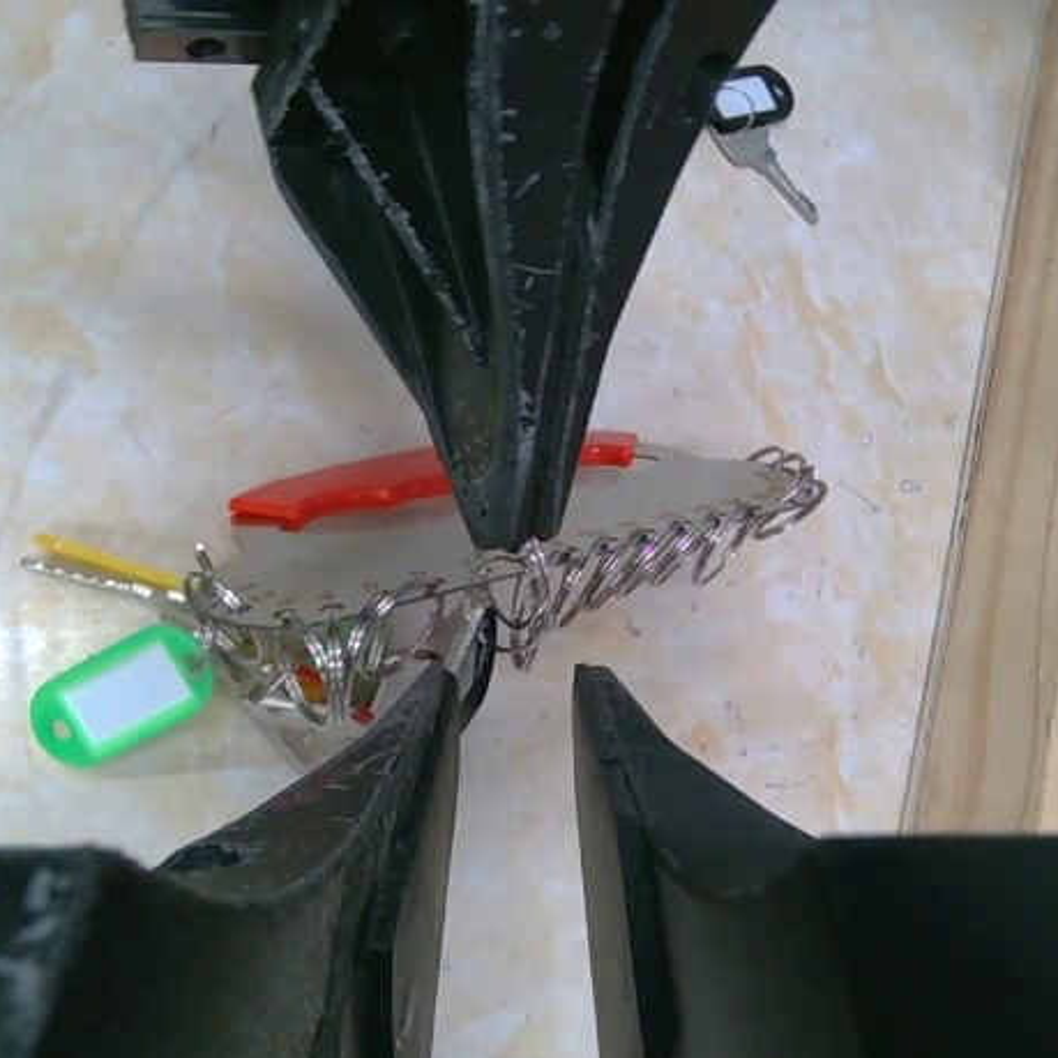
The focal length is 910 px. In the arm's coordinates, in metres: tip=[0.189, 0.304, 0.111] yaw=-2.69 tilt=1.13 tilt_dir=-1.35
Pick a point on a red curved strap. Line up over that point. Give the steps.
Red curved strap: at (406, 480)
Going straight down, the gripper lands at: (362, 706)
Gap right in the picture ≈ -0.003 m
Gap up in the picture ≈ 0.049 m
Picture right, in the arm's axes = (cos(yaw), sin(yaw)) = (cos(-2.69), sin(-2.69)) = (-0.900, -0.436)
Picture up, in the arm's axes = (-sin(yaw), cos(yaw)) = (0.436, -0.900)
Move = gap right · picture right + gap up · picture up = -0.003 · (-0.900, -0.436) + 0.049 · (0.436, -0.900) = (0.024, -0.043) m
New position = tip + move = (0.189, 0.304) + (0.024, -0.043) = (0.213, 0.261) m
Length of the move = √(0.024² + (-0.043)²) = 0.049 m
Lined up before moving (within 0.02 m)? 0.049 ≥ 0.02, so no
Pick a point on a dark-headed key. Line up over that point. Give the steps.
Dark-headed key: at (754, 111)
Going straight down, the gripper lands at: (362, 706)
Gap right in the picture ≈ 0.129 m
Gap up in the picture ≈ 0.212 m
Picture right, in the arm's axes = (cos(yaw), sin(yaw)) = (cos(-2.69), sin(-2.69)) = (-0.900, -0.436)
Picture up, in the arm's axes = (-sin(yaw), cos(yaw)) = (0.436, -0.900)
Move = gap right · picture right + gap up · picture up = 0.129 · (-0.900, -0.436) + 0.212 · (0.436, -0.900) = (-0.024, -0.247) m
New position = tip + move = (0.189, 0.304) + (-0.024, -0.247) = (0.165, 0.057) m
Length of the move = √((-0.024)² + (-0.247)²) = 0.248 m
Lined up before moving (within 0.02 m)? 0.248 ≥ 0.02, so no
